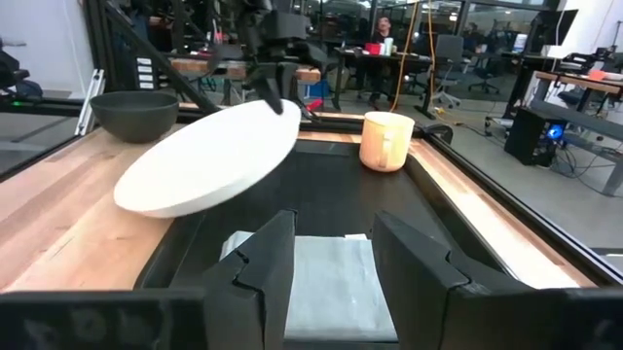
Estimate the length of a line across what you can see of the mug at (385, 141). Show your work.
Physical span ≈ 8.0 cm
Edge pixels: (362, 137), (408, 146)
Span in the image = √((408 - 362)² + (146 - 137)²) = 47 px
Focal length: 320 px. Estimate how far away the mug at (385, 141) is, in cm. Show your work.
Distance = focal length × physical span / span in the image = 320 × 8.0 / 47 = 54.5 cm
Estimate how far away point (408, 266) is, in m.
0.08
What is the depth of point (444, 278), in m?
0.06
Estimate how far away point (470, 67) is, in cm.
433.3
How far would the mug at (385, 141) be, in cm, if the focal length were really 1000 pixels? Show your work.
Distance = focal length × physical span / span in the image = 1000 × 8.0 / 47 = 170.2 cm
